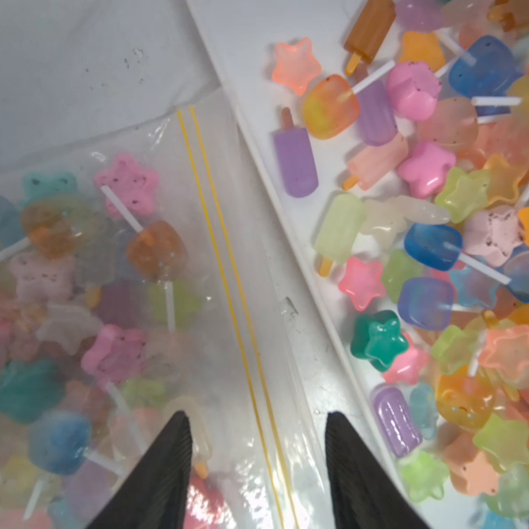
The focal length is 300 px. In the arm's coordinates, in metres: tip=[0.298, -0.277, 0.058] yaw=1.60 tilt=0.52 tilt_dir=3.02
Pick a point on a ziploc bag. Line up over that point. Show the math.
Ziploc bag: at (24, 370)
Spot straight below the gripper: (257, 385)
Gap right in the picture ~ -0.088 m
Gap up in the picture ~ 0.013 m
Picture right, in the arm's axes = (cos(yaw), sin(yaw)) = (cos(1.60), sin(1.60)) = (-0.029, 1.000)
Picture up, in the arm's axes = (-sin(yaw), cos(yaw)) = (-1.000, -0.029)
Move = gap right * picture right + gap up * picture up = -0.088 * (-0.029, 1.000) + 0.013 * (-1.000, -0.029) = (-0.010, -0.088) m
Target = tip + move = (0.298, -0.277) + (-0.010, -0.088) = (0.288, -0.365) m
Distance to move = sqrt((-0.010)**2 + (-0.088)**2) = 0.089 m
Lined up to begin with (within 0.02 m)? 0.089 >= 0.02, so no
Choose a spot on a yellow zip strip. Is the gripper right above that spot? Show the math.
Yellow zip strip: at (224, 274)
Spot straight below the gripper: (257, 385)
Gap right in the picture ~ -0.015 m
Gap up in the picture ~ 0.045 m
Picture right, in the arm's axes = (cos(yaw), sin(yaw)) = (cos(1.60), sin(1.60)) = (-0.029, 1.000)
Picture up, in the arm's axes = (-sin(yaw), cos(yaw)) = (-1.000, -0.029)
Move = gap right * picture right + gap up * picture up = -0.015 * (-0.029, 1.000) + 0.045 * (-1.000, -0.029) = (-0.045, -0.016) m
Target = tip + move = (0.298, -0.277) + (-0.045, -0.016) = (0.253, -0.293) m
Distance to move = sqrt((-0.045)**2 + (-0.016)**2) = 0.048 m
Lined up (within 0.02 m)? 0.048 >= 0.02, so no
